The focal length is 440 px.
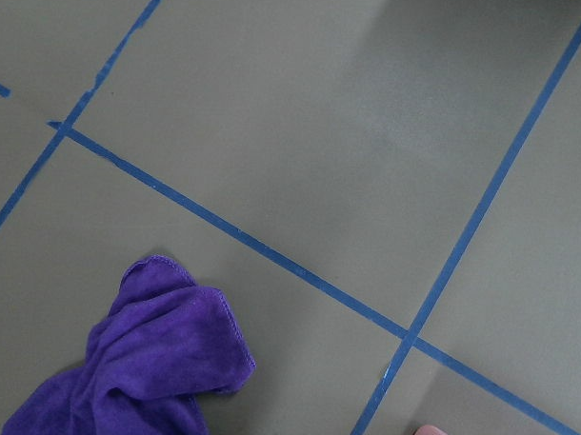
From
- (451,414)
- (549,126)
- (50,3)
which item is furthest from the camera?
(50,3)

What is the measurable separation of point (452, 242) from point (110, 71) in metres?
0.389

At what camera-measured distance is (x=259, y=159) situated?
442 millimetres

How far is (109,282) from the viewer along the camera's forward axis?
0.431 m

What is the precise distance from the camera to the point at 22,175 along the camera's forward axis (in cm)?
44.6

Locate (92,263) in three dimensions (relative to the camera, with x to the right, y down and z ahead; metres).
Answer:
(-0.193, 0.045, 0.434)

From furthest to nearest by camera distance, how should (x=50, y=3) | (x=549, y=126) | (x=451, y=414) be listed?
(x=50, y=3), (x=549, y=126), (x=451, y=414)

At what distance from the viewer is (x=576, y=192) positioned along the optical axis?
0.429 metres

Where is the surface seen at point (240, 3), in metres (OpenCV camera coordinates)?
(-0.053, -0.228, 0.467)

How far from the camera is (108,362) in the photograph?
38.9 centimetres

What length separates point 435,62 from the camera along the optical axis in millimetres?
451

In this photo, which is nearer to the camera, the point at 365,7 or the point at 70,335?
the point at 70,335

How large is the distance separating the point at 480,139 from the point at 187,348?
349mm

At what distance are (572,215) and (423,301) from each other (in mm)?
171

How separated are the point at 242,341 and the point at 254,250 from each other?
85 mm

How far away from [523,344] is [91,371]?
39.6 cm

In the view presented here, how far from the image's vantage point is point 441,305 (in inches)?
16.43

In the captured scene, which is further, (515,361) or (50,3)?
(50,3)

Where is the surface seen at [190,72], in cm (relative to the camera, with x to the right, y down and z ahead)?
(-10.3, -15.0, 45.7)

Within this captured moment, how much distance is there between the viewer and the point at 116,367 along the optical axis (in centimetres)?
38.1

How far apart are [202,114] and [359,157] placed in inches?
6.53

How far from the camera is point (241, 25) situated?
46.3 centimetres

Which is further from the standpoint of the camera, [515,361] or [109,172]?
[109,172]
